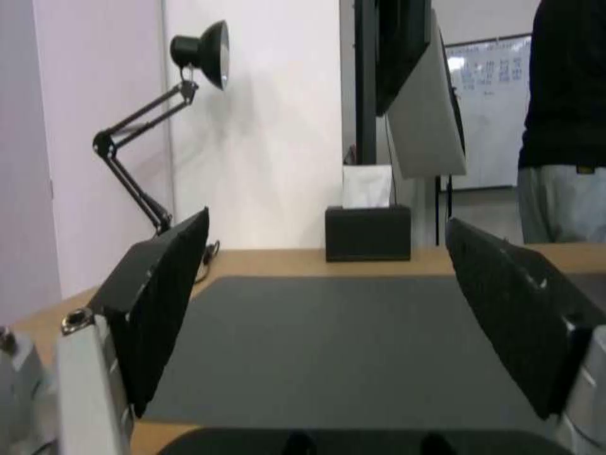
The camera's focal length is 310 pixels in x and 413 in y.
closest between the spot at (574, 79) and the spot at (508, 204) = spot at (574, 79)
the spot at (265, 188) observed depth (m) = 0.928
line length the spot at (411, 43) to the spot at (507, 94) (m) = 2.370
